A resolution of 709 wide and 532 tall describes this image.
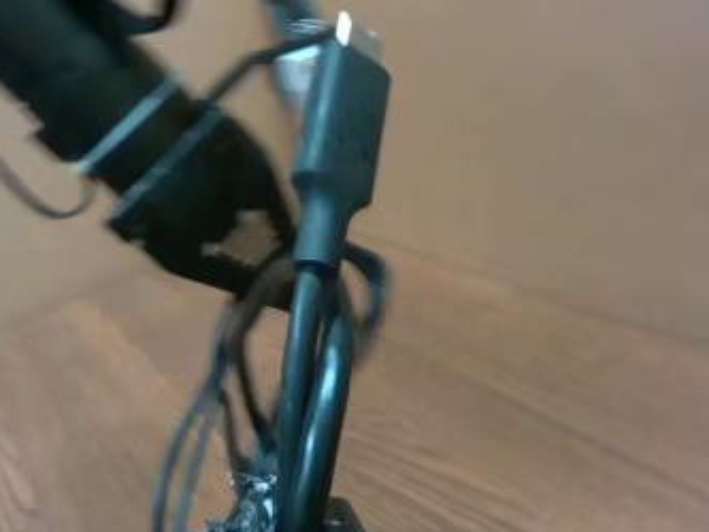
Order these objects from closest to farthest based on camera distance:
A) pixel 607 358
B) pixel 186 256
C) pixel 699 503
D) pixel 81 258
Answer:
pixel 186 256
pixel 699 503
pixel 607 358
pixel 81 258

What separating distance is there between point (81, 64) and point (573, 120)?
19.84 inches

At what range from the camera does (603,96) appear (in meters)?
0.622

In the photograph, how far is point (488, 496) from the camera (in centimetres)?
49.9

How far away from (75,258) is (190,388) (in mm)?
417

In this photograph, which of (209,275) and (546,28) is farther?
(546,28)

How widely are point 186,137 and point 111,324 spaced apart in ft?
2.244

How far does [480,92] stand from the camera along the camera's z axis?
74.3cm

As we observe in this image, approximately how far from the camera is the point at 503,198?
2.523 feet

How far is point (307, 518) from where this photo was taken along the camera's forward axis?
0.263ft

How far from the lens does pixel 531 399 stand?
1.966ft

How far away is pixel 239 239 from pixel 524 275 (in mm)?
539

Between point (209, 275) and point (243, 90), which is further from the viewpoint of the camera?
point (243, 90)

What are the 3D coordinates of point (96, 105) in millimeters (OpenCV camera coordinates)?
(-101, -63, 265)

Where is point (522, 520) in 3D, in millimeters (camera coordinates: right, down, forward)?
(114, 173, 473)

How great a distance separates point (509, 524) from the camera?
471mm

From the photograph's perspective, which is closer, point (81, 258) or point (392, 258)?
point (392, 258)

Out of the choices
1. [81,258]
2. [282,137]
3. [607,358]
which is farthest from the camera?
[282,137]

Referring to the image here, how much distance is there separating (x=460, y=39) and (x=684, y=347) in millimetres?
378

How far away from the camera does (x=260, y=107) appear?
1.109 m

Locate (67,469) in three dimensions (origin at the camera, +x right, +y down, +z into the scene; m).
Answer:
(-0.263, 0.186, 0.612)

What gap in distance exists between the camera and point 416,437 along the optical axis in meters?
0.575

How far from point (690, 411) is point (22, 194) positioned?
84.7cm
